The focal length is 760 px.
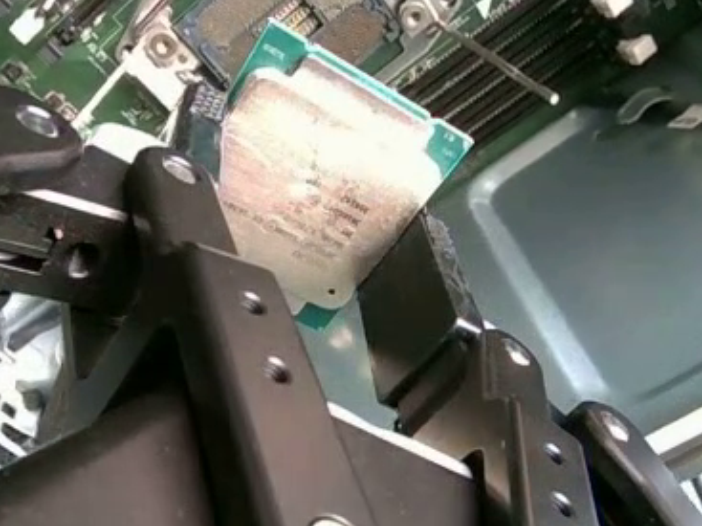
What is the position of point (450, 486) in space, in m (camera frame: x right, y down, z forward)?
(0.012, 0.028, 0.094)

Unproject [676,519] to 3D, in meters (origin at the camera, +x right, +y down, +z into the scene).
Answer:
(0.046, 0.037, 0.111)

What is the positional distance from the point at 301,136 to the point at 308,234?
0.022 meters

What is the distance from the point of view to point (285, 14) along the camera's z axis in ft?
0.856

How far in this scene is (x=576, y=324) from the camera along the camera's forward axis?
0.234m

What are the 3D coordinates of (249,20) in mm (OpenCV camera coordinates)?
(-35, -82, 259)

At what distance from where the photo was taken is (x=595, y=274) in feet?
0.802

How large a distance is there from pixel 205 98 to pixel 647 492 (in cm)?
10.0

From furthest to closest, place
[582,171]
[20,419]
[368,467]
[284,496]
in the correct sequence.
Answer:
[20,419], [582,171], [368,467], [284,496]

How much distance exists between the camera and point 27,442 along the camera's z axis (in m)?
0.333

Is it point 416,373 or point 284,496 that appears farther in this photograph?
point 416,373

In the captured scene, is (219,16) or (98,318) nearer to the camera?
(98,318)

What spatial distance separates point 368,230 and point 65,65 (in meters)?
0.155

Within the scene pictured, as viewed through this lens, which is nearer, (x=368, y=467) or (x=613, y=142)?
(x=368, y=467)

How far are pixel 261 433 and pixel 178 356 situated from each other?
2.1 cm

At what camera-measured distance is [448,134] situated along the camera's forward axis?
15.4cm

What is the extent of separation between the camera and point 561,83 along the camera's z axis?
11.52 inches

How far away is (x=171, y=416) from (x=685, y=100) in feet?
0.796

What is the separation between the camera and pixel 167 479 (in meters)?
0.069

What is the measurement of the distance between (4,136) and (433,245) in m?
0.082

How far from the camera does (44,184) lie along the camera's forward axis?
0.101m

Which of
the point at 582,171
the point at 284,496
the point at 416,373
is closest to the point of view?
the point at 284,496

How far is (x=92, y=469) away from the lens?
65mm
